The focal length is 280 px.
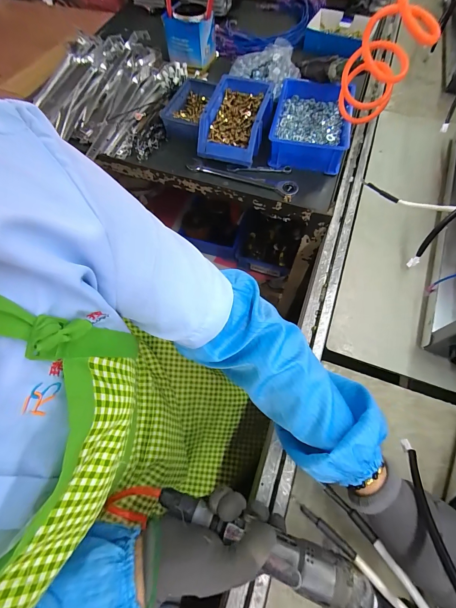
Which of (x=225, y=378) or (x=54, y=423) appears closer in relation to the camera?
(x=54, y=423)

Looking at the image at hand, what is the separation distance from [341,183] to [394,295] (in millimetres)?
247

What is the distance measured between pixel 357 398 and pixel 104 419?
0.841 feet

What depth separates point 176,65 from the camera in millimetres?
626

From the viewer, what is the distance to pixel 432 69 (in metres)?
0.67

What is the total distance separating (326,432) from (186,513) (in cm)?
17.2

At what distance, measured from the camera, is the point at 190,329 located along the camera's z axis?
0.854 ft

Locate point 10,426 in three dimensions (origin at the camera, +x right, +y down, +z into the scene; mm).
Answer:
(-134, 75, 179)

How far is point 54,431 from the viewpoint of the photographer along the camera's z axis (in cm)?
20.5

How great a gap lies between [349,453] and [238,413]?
31.0 cm

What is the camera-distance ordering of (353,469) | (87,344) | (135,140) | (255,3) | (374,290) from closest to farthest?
(87,344) → (353,469) → (374,290) → (135,140) → (255,3)

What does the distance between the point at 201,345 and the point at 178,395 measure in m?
0.27

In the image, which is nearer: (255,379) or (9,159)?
(9,159)

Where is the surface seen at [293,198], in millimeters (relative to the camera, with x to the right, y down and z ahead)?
(127, -203, 517)

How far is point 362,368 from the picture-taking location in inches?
16.33

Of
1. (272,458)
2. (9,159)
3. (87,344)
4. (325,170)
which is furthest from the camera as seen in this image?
(325,170)

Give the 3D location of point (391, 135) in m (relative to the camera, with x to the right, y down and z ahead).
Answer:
(0.366, -0.377, 0.593)

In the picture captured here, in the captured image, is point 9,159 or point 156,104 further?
point 156,104

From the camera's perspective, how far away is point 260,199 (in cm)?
52.8

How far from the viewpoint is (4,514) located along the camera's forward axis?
0.595 ft

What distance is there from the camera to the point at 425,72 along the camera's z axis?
2.209ft

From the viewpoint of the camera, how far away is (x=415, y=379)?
405mm

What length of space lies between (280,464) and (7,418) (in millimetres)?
334
